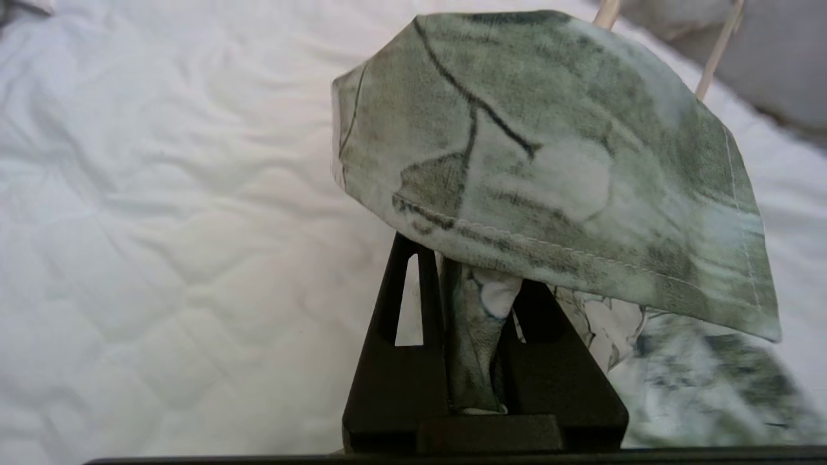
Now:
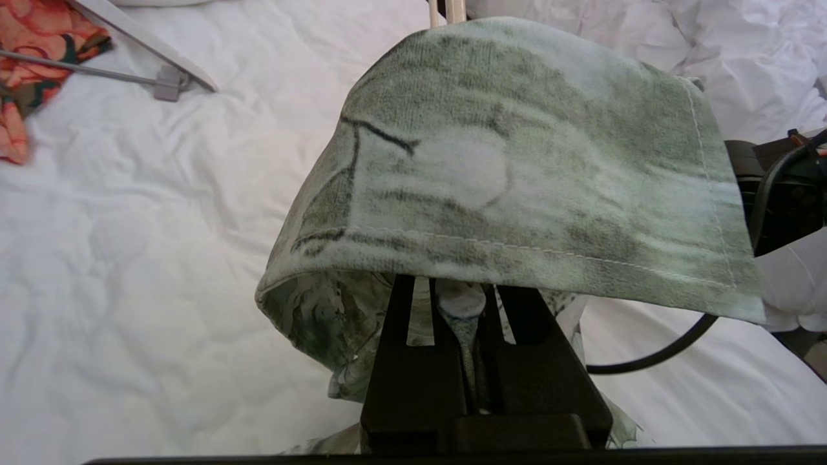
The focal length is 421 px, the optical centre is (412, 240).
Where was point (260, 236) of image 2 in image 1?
[148, 193]
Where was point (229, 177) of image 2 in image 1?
[90, 124]
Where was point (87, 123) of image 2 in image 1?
out of view
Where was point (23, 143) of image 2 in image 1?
out of view
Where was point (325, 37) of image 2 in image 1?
out of view
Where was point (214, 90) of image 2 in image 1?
[49, 14]
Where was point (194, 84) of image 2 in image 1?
[20, 12]
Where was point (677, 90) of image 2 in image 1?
moved
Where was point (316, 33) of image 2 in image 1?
out of view
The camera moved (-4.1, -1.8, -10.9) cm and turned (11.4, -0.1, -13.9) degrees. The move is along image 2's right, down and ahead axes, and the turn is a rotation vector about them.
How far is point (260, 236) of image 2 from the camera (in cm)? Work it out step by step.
Same point in image 1: (148, 193)
Lens distortion: small
Without the rotation = (148, 193) rotated by (-11.4, 0.1, 13.9) degrees = (162, 215)
Disparity in x = 162 − 260 = -98 px
Pixels from centre = 162 − 412 = -250 px
Depth = (focal length × move right − pixels from centre × move ahead) / disparity = (421 × (-4.1) − (-250) × (-10.9)) / (-98) = (-1726.1 − 2725) / (-98) = -4451.1 / (-98) = 45.4 cm
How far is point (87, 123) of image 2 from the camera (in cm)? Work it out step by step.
Same point in image 1: out of view, so can't triangulate
Depth ≈ 51.7 cm
